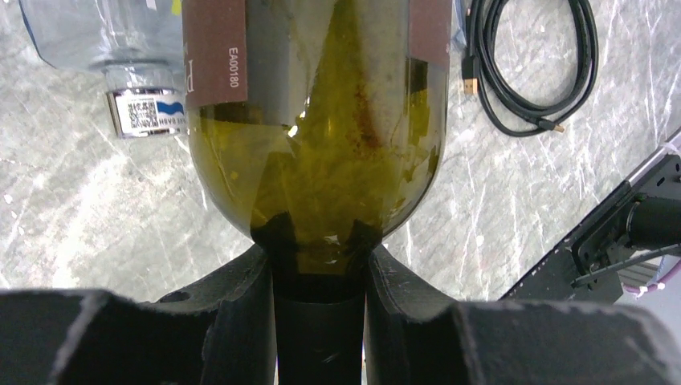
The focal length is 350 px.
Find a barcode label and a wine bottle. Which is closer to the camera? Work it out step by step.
Barcode label: at (143, 115), depth ~ 15.4 cm
Wine bottle: at (318, 74), depth ~ 7.1 cm
Depths: 7.1 < 15.4
Closer: wine bottle
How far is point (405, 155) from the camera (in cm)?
8.3
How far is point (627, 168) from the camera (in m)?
0.411
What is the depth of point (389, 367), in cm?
6.2
